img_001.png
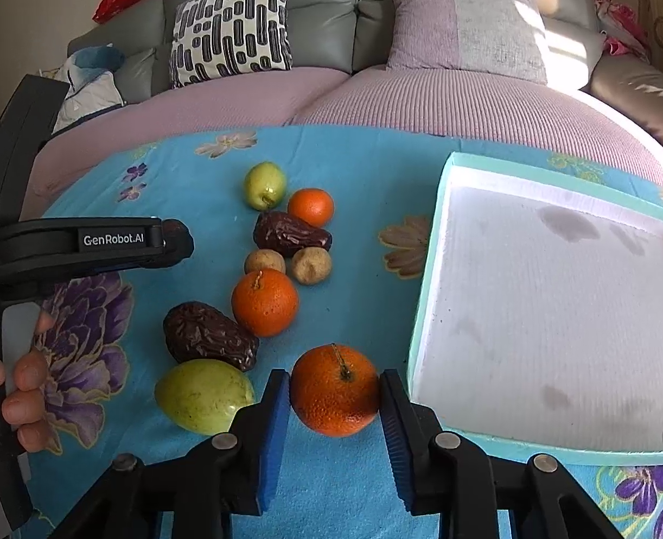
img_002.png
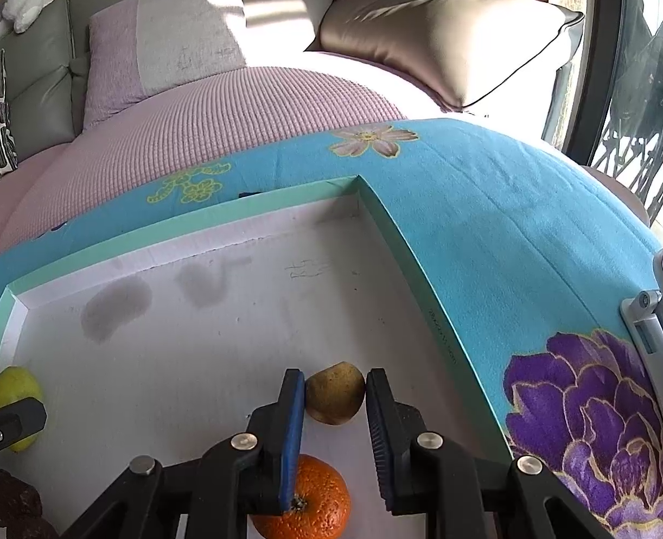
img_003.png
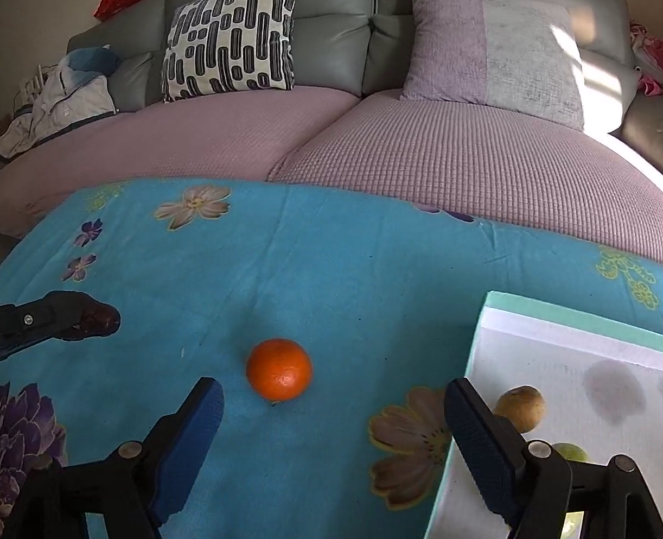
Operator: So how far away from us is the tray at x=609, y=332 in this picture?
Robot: about 15.7 centimetres
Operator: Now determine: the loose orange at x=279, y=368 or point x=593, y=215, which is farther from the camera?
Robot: point x=593, y=215
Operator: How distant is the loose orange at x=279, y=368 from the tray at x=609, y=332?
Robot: about 20.7 centimetres
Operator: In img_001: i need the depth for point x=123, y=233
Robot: about 12.3 centimetres
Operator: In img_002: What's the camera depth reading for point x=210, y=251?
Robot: about 20.9 centimetres
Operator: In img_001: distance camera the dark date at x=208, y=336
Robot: about 16.5 centimetres
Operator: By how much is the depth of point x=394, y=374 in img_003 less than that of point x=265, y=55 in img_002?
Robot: 43.0 centimetres
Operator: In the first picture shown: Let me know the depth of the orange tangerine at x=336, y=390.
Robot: about 11.1 centimetres
